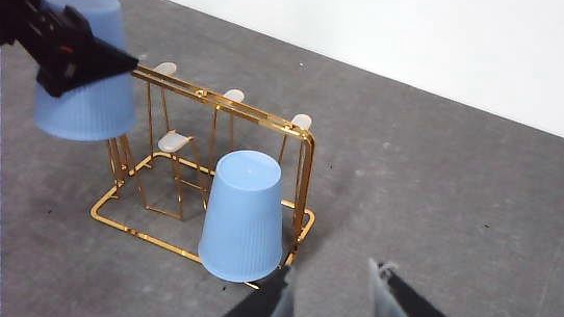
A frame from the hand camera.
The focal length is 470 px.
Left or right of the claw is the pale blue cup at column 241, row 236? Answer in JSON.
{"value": "left"}
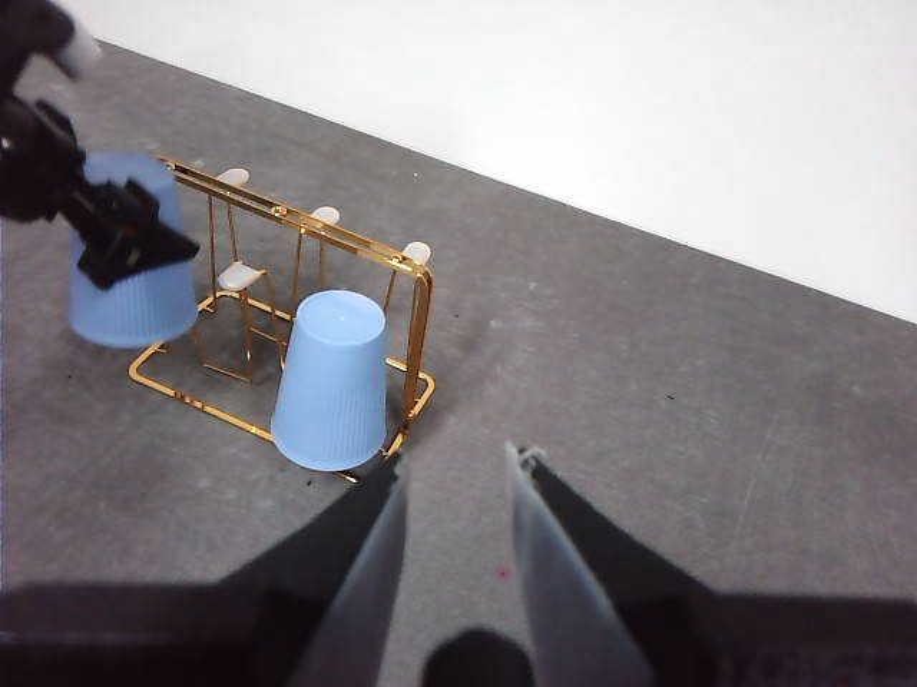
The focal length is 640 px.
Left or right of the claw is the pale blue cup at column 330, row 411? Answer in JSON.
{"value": "left"}
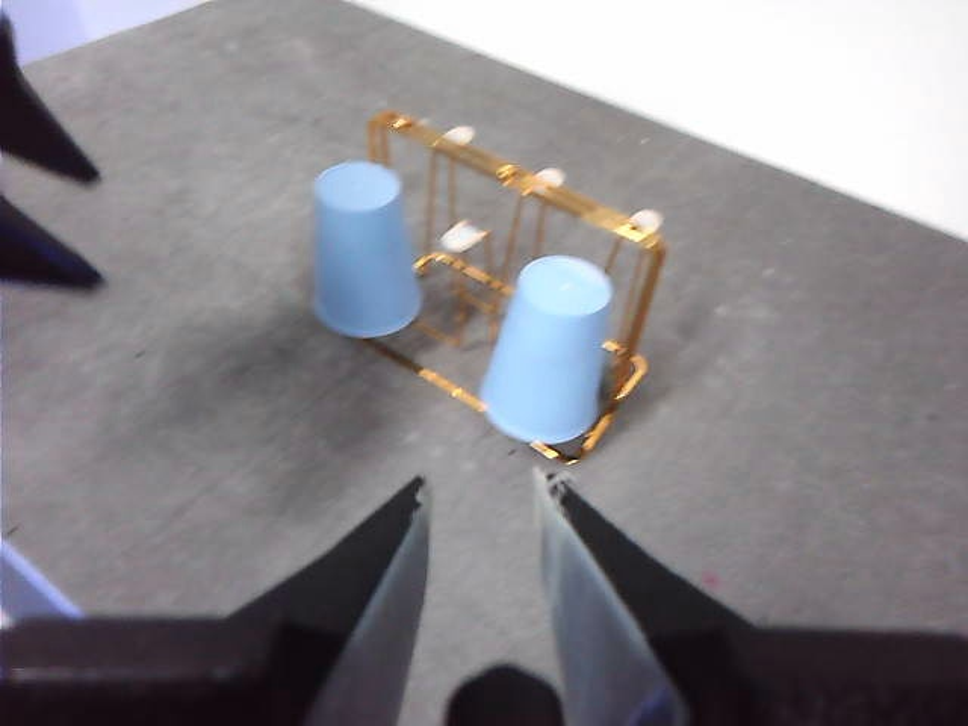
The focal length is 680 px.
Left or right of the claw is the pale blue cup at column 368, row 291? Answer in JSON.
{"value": "left"}
